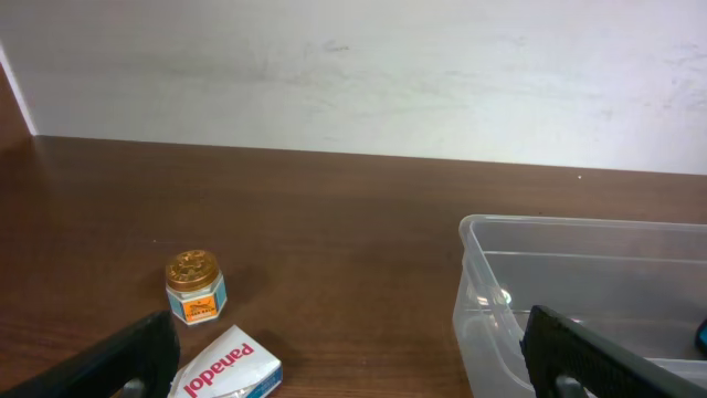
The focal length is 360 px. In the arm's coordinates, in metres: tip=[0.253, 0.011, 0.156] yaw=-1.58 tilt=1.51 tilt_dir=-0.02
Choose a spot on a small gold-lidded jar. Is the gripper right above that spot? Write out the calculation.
Small gold-lidded jar: pixel (194, 276)
Where the gripper would land: below the picture
Offset right in the picture ≈ -0.113 m
Offset up in the picture ≈ 0.142 m
Picture right, in the arm's axes = (cos(yaw), sin(yaw)) = (cos(-1.58), sin(-1.58)) = (-0.009, -1.000)
Picture up, in the arm's axes = (-sin(yaw), cos(yaw)) = (1.000, -0.009)
Move = offset right × picture right + offset up × picture up = -0.113 × (-0.009, -1.000) + 0.142 × (1.000, -0.009) = (0.143, 0.112) m
New position = tip + move = (0.253, 0.011) + (0.143, 0.112) = (0.396, 0.123) m
Distance to move = √(0.143² + 0.112²) = 0.182 m
Lined up (within 0.02 m)? 0.182 ≥ 0.02, so no
